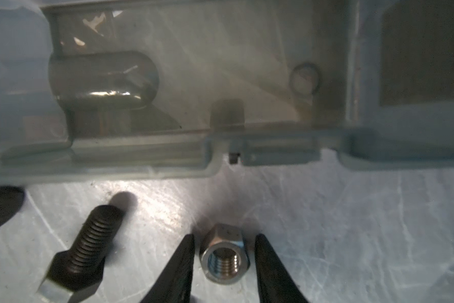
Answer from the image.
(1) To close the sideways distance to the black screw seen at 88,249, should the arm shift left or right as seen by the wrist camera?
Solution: left
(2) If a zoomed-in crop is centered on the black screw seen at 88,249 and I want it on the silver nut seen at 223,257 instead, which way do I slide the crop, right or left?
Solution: right
